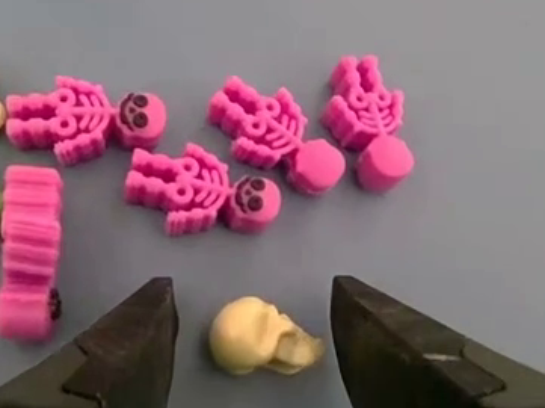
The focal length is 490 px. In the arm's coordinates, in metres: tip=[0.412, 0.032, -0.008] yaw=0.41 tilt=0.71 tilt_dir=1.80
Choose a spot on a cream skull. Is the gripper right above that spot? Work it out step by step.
Cream skull: pixel (261, 337)
Where the gripper would land: (248, 308)
Offset right in the picture ≈ 0.000 m
Offset up in the picture ≈ -0.008 m
Picture right, in the arm's axes = (cos(yaw), sin(yaw)) = (cos(0.41), sin(0.41)) = (0.917, 0.399)
Picture up, in the arm's axes = (-sin(yaw), cos(yaw)) = (-0.399, 0.917)
Move = offset right × picture right + offset up × picture up = 0.000 × (0.917, 0.399) + (-0.008) × (-0.399, 0.917) = (0.003, -0.007) m
Goal = tip + move = (0.412, 0.032) + (0.003, -0.007) = (0.415, 0.025) m
Length of the move = √(0.003² + (-0.007)²) = 0.008 m
Lined up (within 0.02 m)? 0.008 < 0.02, so yes
